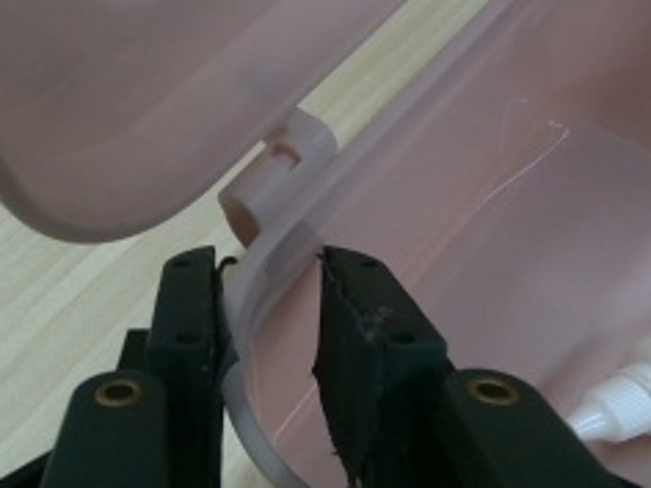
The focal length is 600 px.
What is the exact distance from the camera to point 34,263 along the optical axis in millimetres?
219

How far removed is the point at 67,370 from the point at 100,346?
1.4 centimetres

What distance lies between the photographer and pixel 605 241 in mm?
242

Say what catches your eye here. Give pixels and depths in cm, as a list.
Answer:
- hinge [274, 172]: 7.6 cm

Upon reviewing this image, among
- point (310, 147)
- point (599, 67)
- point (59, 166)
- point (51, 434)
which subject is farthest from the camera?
point (599, 67)

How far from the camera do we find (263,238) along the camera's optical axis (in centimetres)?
7.6

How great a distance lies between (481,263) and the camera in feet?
0.76

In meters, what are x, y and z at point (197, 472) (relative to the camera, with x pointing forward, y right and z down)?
(0.070, -0.015, 0.027)

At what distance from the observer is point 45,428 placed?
18.9 centimetres

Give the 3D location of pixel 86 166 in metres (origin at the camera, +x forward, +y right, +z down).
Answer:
(0.059, -0.025, -0.008)

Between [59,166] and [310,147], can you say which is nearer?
[59,166]

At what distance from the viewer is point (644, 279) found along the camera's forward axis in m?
0.23

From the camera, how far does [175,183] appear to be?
0.07 meters

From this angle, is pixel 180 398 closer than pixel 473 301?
Yes

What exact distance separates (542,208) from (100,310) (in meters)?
0.17

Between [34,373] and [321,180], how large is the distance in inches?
6.48

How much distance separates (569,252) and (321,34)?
0.18m

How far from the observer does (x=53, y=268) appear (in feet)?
0.72
